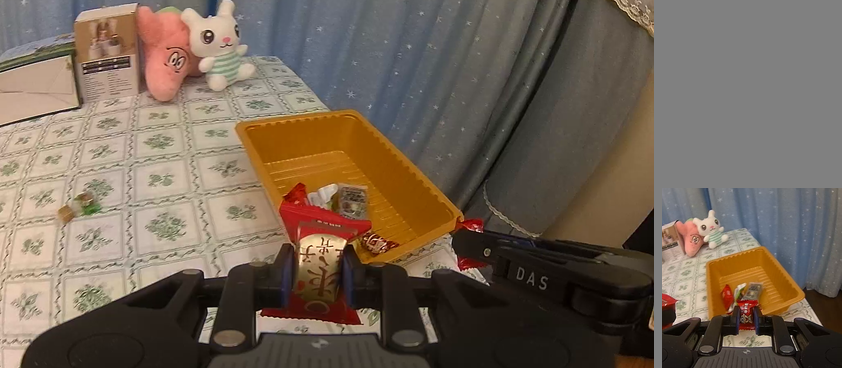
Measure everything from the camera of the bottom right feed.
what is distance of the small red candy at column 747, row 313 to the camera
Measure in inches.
5.2 in.
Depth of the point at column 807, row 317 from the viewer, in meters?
0.314 m.
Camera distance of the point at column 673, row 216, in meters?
0.801 m.
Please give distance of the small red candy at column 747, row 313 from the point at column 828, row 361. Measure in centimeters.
9.6 cm.
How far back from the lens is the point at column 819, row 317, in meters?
1.114 m.
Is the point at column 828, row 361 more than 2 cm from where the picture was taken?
Yes.
